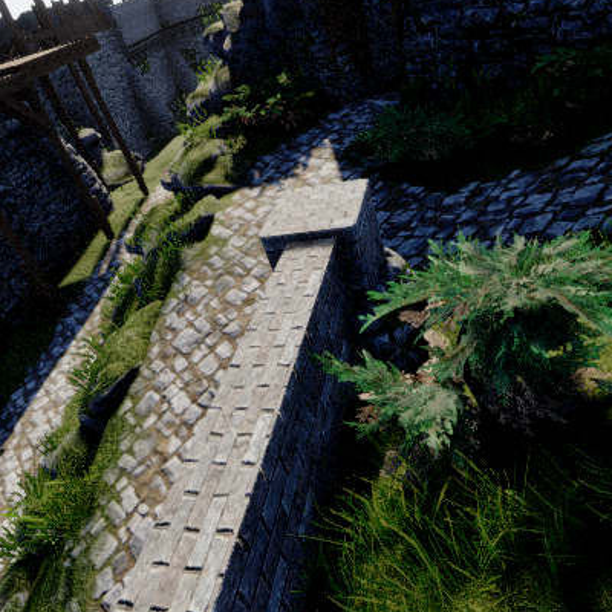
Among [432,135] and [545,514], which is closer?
[545,514]

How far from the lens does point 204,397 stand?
7536 mm

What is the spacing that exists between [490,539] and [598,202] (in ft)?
12.9

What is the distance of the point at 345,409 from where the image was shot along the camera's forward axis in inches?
176

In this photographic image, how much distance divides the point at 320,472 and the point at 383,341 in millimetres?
1490

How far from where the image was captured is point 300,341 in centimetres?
356

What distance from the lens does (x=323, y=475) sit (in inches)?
151

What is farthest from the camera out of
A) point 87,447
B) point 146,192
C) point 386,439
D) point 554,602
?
point 146,192

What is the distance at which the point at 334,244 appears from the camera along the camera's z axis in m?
4.50

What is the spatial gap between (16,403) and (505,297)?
38.7 ft

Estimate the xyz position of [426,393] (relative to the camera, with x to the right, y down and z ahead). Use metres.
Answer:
(0.74, 0.52, 3.05)

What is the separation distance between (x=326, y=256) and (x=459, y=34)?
7.85m

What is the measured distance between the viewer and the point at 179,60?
3938cm

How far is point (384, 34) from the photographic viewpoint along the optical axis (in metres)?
13.1

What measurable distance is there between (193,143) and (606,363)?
40.5 feet

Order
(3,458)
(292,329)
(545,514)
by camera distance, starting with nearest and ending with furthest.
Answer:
(545,514) < (292,329) < (3,458)

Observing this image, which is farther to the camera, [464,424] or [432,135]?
[432,135]

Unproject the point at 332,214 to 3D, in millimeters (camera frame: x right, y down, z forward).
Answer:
(271, -909, 4729)

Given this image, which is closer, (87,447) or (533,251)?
(533,251)

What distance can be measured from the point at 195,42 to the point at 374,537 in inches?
1812

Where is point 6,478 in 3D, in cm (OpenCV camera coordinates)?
(-549, 311, 953)

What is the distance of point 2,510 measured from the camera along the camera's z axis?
898 centimetres

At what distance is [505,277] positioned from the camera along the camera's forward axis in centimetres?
260
